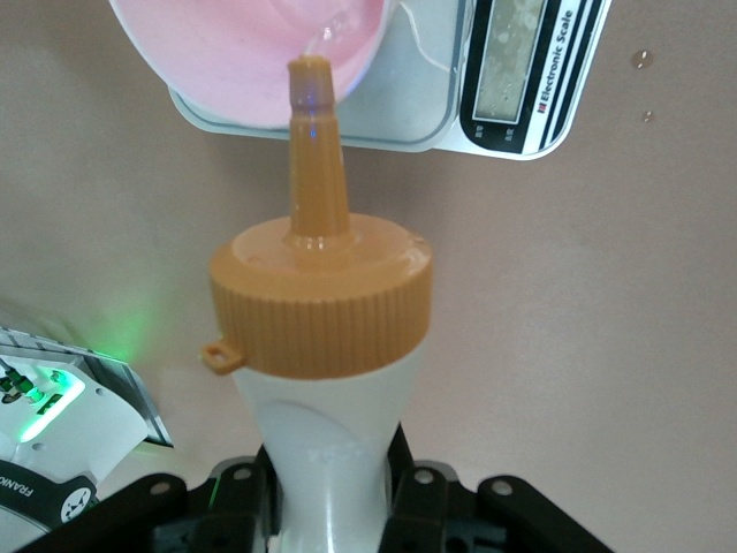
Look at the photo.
### is the pink cup at (248, 53) more distant from the lens than the sauce bottle at (326, 380)
Yes or no?
yes

### Looking at this photo, is the spot at pixel (240, 158) farther from the camera than the orange nozzle at (312, 138)? Yes or no?
yes

### Give me the range from the camera to the spot at pixel (422, 169). In cm, please.
roughly 26.2cm

### Give me the range from the camera to the spot at pixel (119, 422). In cm, please.
roughly 53.4cm

### Give the depth of the spot at pixel (417, 19) relative to the camera. In cm, please.
roughly 18.2cm

### In this picture, how far from the camera is the spot at pixel (317, 298), in cm?
roughly 8.2cm

### What distance separates the spot at pixel (310, 468) from the camera, in cm?
roughly 10.6cm

